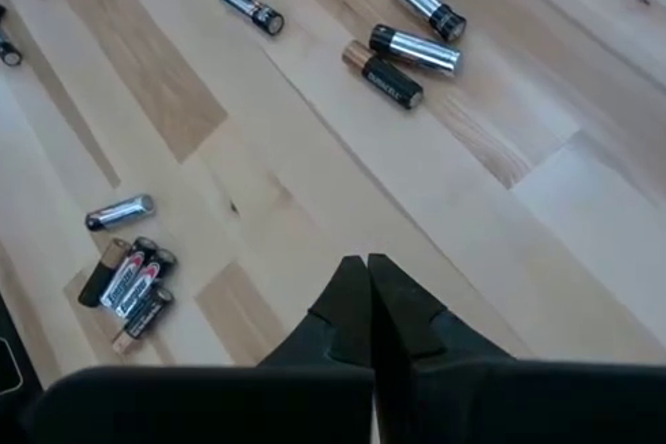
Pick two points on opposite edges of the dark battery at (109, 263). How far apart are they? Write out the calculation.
True size ≈ 5.1 cm
Edges: (85, 306), (123, 240)
Size in pixels = √((123 − 85)² + (306 − 240)²) = 76 px
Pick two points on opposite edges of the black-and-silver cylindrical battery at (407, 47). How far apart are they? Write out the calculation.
True size ≈ 5.0 cm
Edges: (370, 35), (458, 65)
Size in pixels = √((458 − 370)² + (65 − 35)²) = 93 px
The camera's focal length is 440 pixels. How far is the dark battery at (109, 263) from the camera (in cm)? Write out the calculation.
Depth = focal length × true size / size in pixels = 440 × 5.1 / 76 = 29.5 cm
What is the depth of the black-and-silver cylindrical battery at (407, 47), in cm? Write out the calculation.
Depth = focal length × true size / size in pixels = 440 × 5.0 / 93 = 23.7 cm
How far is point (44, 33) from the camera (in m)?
0.360
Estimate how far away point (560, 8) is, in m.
0.216
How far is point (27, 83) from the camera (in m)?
0.361
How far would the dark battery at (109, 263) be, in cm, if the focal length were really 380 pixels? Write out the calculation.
Depth = focal length × true size / size in pixels = 380 × 5.1 / 76 = 25.5 cm
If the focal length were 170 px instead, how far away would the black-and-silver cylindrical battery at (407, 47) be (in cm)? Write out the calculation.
Depth = focal length × true size / size in pixels = 170 × 5.0 / 93 = 9.1 cm
